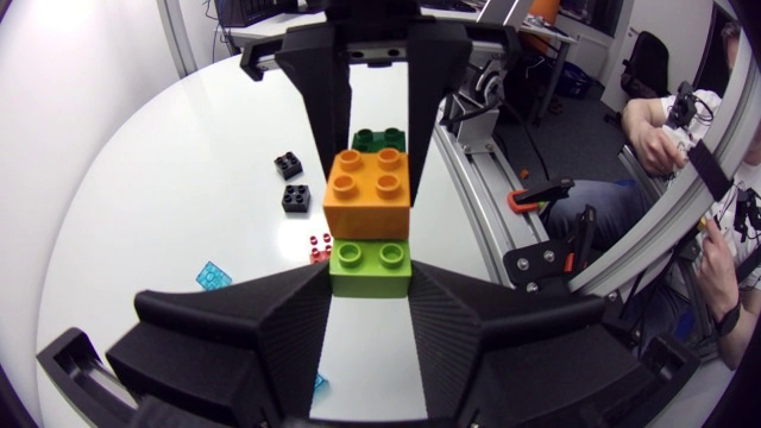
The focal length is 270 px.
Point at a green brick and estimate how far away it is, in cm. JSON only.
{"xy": [371, 266], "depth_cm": 10.3}
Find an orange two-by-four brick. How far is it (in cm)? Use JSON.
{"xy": [365, 202], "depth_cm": 9.7}
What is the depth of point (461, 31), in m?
0.107
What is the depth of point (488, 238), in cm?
28.4
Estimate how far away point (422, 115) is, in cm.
11.0
